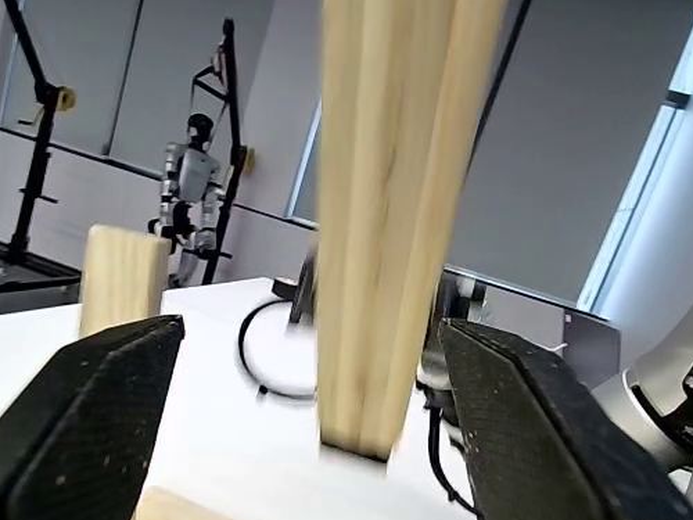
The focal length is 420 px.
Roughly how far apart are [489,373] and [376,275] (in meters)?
0.052

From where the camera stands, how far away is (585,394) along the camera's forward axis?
2.57 inches

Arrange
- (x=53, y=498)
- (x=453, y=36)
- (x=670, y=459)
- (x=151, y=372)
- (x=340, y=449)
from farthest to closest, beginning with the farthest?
(x=670, y=459)
(x=340, y=449)
(x=453, y=36)
(x=151, y=372)
(x=53, y=498)

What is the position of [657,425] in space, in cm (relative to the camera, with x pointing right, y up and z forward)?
(19.6, -10.5, 27.0)

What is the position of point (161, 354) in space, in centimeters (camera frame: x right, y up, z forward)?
(-3.8, -1.9, 8.3)

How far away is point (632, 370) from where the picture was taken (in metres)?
0.295

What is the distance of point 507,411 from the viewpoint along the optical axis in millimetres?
69

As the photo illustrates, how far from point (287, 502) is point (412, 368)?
0.335 metres

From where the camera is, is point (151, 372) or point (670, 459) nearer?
point (151, 372)

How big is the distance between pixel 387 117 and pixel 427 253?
0.038m

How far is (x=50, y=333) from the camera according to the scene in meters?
0.559

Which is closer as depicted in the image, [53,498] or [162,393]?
[53,498]

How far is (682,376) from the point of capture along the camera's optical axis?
261mm

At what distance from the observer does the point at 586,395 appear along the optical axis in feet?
0.213

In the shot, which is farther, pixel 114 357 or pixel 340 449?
pixel 340 449

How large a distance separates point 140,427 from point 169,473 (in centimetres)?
36.5

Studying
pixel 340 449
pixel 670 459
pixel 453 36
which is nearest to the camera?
pixel 453 36

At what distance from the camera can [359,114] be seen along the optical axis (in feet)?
0.378

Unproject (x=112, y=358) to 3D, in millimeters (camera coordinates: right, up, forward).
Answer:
(-38, -16, 66)

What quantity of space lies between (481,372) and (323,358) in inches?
2.53

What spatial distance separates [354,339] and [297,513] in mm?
331

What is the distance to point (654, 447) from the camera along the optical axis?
0.881ft

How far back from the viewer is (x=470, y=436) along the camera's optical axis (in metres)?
0.081
